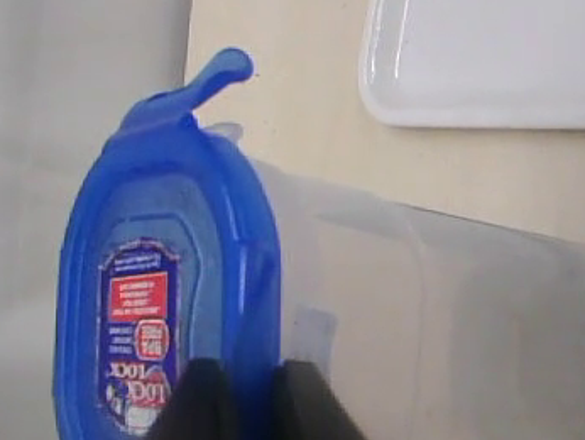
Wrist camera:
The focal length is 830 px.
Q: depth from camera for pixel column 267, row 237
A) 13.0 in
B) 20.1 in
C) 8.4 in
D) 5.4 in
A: D
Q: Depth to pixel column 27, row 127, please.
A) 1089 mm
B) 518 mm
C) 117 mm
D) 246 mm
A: B
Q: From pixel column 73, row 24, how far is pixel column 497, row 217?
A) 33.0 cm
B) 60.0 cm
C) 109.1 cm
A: A
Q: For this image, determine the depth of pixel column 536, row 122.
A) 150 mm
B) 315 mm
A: B
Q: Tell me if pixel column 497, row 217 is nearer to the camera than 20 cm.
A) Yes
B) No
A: B
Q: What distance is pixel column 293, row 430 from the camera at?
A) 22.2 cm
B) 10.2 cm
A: B
